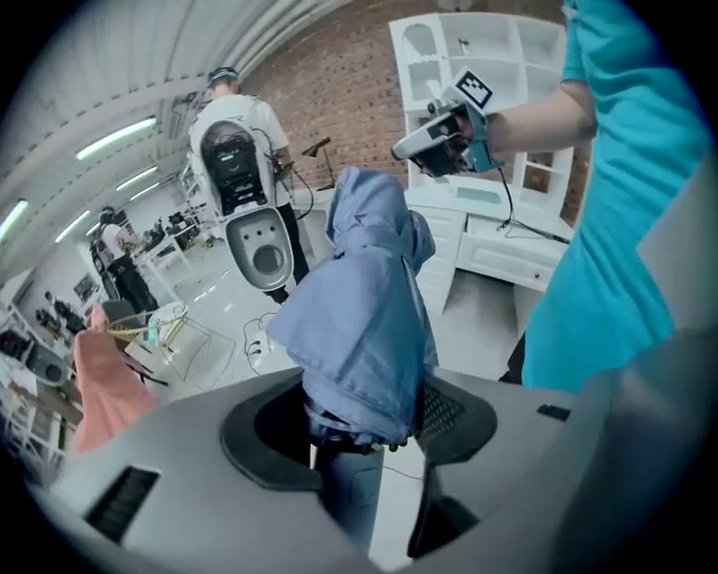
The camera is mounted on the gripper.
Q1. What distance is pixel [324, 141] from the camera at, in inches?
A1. Roughly 50.9 in from the viewpoint.

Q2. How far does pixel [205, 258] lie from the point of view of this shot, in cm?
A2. The depth is 268.2 cm.

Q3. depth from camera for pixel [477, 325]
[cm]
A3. Approximately 104.7 cm.

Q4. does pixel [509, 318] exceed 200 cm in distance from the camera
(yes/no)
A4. no

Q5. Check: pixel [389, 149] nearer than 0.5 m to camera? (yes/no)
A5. no

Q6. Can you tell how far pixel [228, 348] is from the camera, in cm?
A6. About 111.7 cm.

